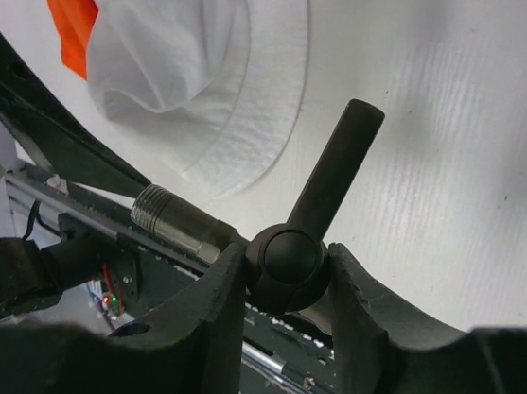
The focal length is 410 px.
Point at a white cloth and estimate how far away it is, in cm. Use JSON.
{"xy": [198, 44], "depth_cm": 29.0}
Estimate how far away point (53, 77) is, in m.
0.53
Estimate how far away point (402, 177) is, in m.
0.28
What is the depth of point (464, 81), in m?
0.24
